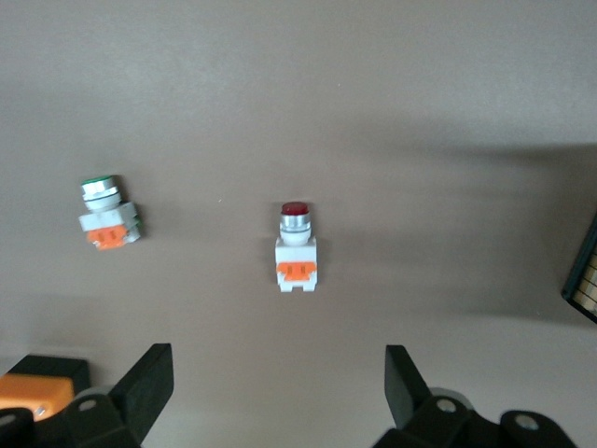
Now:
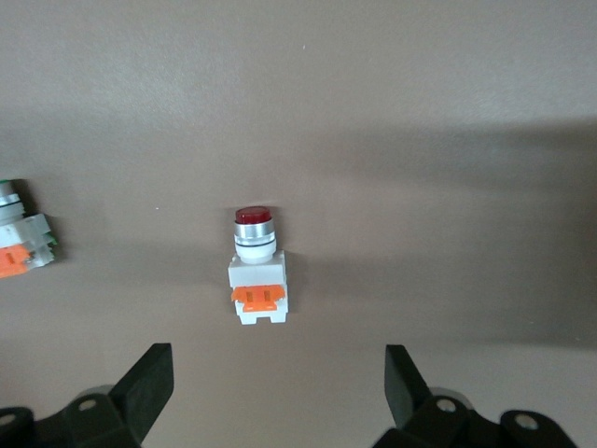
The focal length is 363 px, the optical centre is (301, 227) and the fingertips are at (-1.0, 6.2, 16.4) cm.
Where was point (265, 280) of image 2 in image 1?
[301, 258]
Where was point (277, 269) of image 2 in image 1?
[311, 250]
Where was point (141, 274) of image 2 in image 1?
[204, 250]
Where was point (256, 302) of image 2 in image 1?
[294, 274]
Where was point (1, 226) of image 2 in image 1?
[108, 211]
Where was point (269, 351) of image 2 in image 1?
[299, 313]
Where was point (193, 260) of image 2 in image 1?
[245, 240]
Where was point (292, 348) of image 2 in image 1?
[318, 311]
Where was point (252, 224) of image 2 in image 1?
[294, 215]
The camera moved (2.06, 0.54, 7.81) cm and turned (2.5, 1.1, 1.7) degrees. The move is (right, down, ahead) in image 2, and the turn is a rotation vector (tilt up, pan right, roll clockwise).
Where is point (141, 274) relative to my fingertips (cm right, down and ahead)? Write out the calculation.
Match in image 1: (204, 250)
Lens distortion: small
Corrected for the turn = (204, 250) rotated by (-2.5, -1.1, -1.7) degrees = (197, 269)
Disparity in x = 197 - 141 = 56 px
Pixels from centre = 197 - 301 = -104 px
Depth = (focal length * move right - pixels from centre * move ahead) / disparity = (363 * 2.06 - (-104) * 7.81) / 56 = (747.78 - (-812.24)) / 56 = 1560.02 / 56 = 27.9 cm
Right of the camera = (x - centre x) * depth / focal length = (141 - 301) * 27.9 / 363 = -12.3 cm
Down from the camera = (y - centre y) * depth / focal length = (274 - 227) * 27.9 / 363 = 3.6 cm
From the fingertips = (right, down, depth) - fingertips = (-12.3, 3.6, 27.9) - (-1.0, 6.2, 16.4) = (-11.3, -2.6, 11.5) cm
Is that point where the fingertips would close? no
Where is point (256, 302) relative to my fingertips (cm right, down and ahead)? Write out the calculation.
Match in image 1: (294, 274)
Lens distortion: small
Corrected for the turn = (294, 274) rotated by (-2.5, -1.1, -1.7) degrees = (289, 291)
Disparity in x = 289 - 256 = 33 px
Pixels from centre = 289 - 301 = -12 px
Depth = (focal length * move right - pixels from centre * move ahead) / disparity = (363 * 2.06 - (-12) * 7.81) / 33 = (747.78 - (-93.72)) / 33 = 841.5 / 33 = 25.5 cm
Right of the camera = (x - centre x) * depth / focal length = (256 - 301) * 25.5 / 363 = -3.2 cm
Down from the camera = (y - centre y) * depth / focal length = (302 - 227) * 25.5 / 363 = 5.3 cm
From the fingertips = (right, down, depth) - fingertips = (-3.2, 5.3, 25.5) - (-1.0, 6.2, 16.4) = (-2.2, -0.9, 9.1) cm
Is that point where the fingertips would close? no
